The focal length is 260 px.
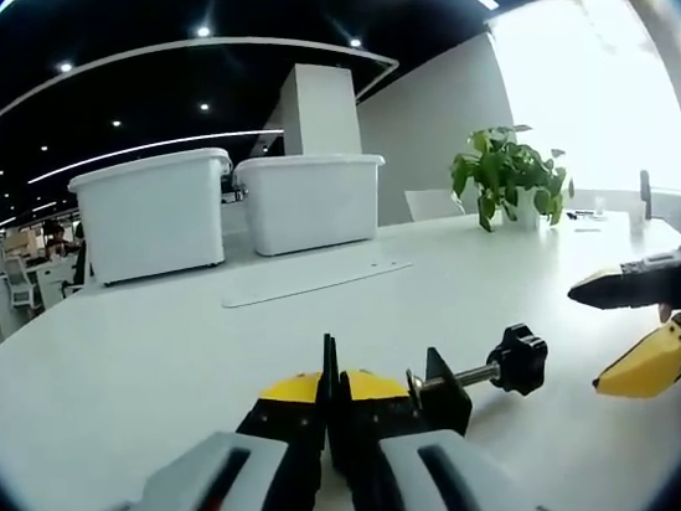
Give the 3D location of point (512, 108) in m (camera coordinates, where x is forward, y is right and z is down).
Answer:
(1.739, 1.626, -1.344)

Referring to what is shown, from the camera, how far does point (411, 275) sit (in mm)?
370

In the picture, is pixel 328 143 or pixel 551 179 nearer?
pixel 551 179

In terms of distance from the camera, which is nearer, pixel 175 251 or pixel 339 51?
pixel 175 251

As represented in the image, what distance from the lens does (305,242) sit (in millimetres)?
672

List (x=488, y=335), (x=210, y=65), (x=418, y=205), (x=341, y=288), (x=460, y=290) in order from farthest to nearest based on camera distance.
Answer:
(x=210, y=65), (x=418, y=205), (x=341, y=288), (x=460, y=290), (x=488, y=335)

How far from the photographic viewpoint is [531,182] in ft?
1.840

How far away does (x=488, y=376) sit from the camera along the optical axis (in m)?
0.101

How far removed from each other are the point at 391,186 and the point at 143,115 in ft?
13.775

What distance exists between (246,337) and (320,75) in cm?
325.7

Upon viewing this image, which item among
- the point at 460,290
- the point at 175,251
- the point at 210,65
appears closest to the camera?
the point at 460,290

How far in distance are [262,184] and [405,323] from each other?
19.00 inches

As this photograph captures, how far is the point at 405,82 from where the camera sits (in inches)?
117.86

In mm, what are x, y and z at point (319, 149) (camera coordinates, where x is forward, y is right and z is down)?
(2694, -229, -1164)

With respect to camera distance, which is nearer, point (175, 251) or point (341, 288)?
point (341, 288)

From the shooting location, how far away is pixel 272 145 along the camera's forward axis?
526.8 centimetres

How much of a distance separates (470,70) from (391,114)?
61.92 inches

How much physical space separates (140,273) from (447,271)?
0.650 m

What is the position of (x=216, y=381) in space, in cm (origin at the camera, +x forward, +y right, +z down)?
(15.8, -8.9, 9.3)

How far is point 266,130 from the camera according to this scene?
4.689 m

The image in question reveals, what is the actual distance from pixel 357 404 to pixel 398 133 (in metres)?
3.843

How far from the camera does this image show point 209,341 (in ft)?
0.721

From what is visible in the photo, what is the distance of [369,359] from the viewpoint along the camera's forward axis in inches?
7.09
